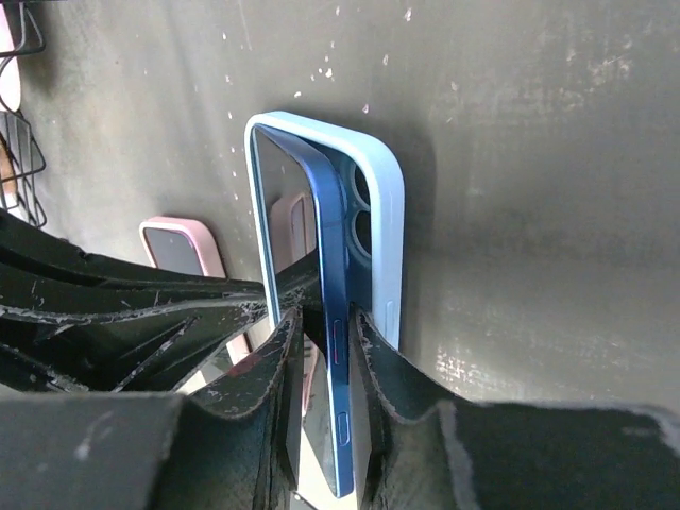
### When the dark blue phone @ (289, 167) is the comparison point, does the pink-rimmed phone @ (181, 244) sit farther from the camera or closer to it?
Farther

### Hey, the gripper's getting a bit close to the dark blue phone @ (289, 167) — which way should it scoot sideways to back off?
Right

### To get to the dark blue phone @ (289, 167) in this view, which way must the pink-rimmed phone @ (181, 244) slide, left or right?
Right

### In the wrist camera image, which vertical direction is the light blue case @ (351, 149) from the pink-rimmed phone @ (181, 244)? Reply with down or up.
Up

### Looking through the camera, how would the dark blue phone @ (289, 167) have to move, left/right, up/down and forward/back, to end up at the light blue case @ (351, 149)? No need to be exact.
20 mm to the right, 0 mm up and 23 mm back

